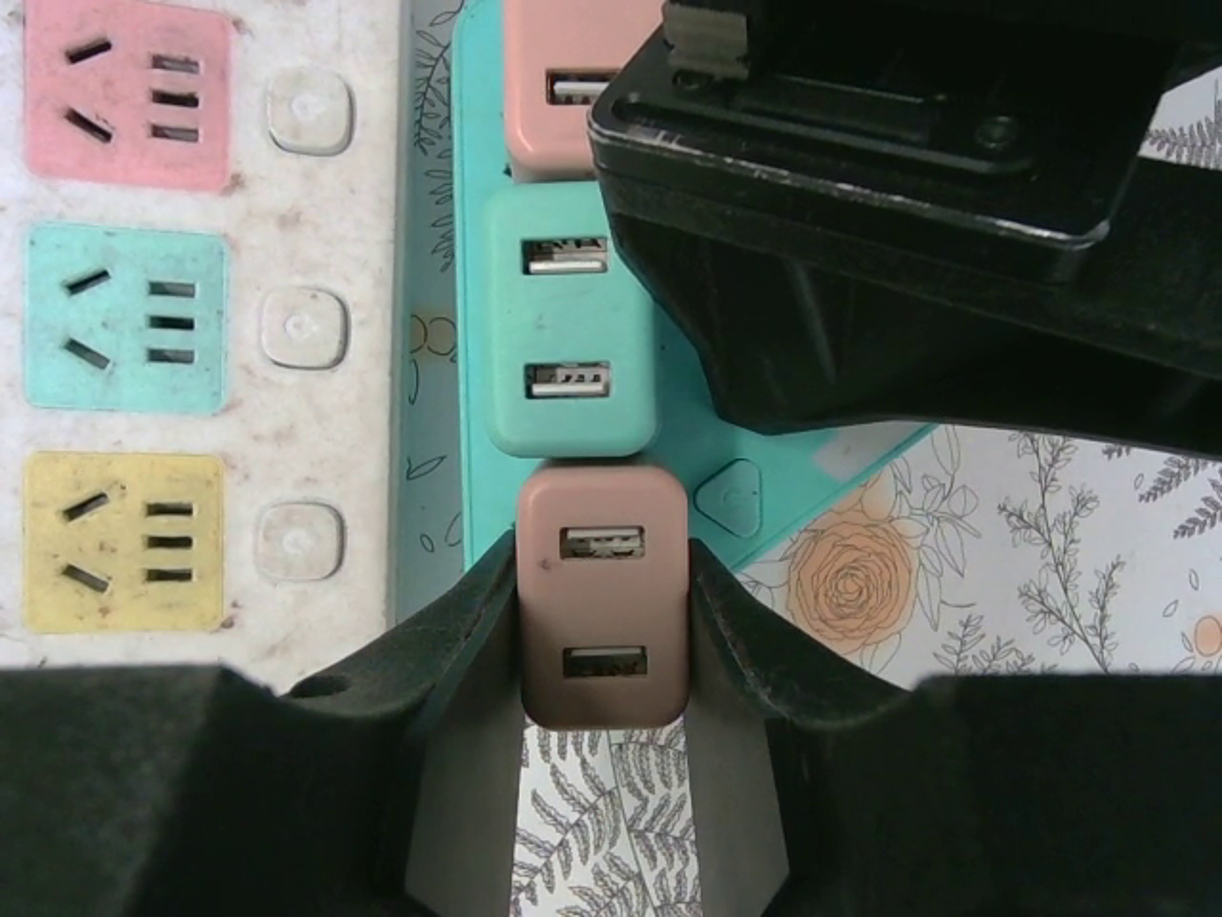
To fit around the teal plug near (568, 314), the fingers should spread 0.027 m.
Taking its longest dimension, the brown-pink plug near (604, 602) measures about 0.039 m.
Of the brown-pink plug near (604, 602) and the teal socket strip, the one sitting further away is the teal socket strip.
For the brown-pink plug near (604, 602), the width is 0.025 m.
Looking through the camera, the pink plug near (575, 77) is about 0.108 m away.
